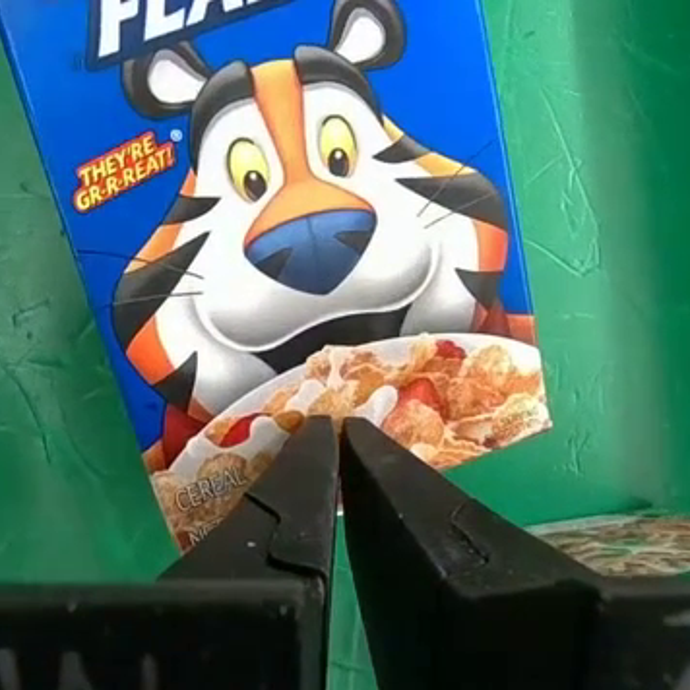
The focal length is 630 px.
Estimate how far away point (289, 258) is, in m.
0.098
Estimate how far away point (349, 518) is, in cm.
9.4
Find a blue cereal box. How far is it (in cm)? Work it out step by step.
Pixel: (266, 132)
Edge pixels: (82, 276), (503, 147)
Apparent size = √((503 - 82)² + (276 - 147)²) = 440 px
True size ≈ 6.8 cm
Distance from the camera = focal length · true size / apparent size = 630 · 6.8 / 440 = 9.7 cm
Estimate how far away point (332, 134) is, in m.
0.095
